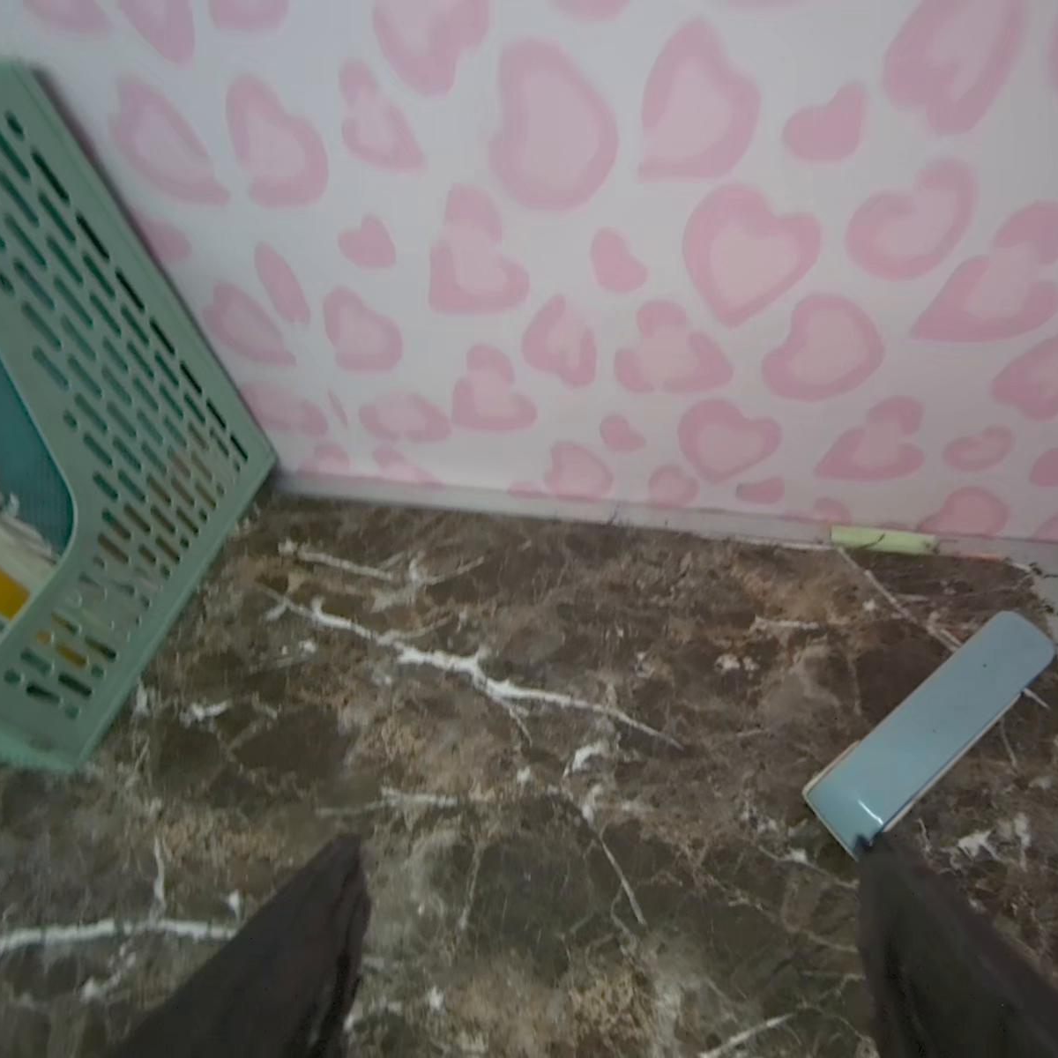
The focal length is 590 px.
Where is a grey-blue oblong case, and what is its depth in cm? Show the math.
Pixel: (932, 723)
Edges: (825, 827), (1042, 632)
Span in the image = √((1042 − 825)² + (827 − 632)²) = 292 px
Physical span ≈ 15.3 cm
Depth = focal length × physical span ÷ span in the image = 590 × 15.3 ÷ 292 = 30.9 cm
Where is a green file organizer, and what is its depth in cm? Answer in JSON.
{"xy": [72, 368], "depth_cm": 34.6}
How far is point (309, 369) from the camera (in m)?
0.45
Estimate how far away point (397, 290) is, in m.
0.39
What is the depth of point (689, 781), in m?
0.35
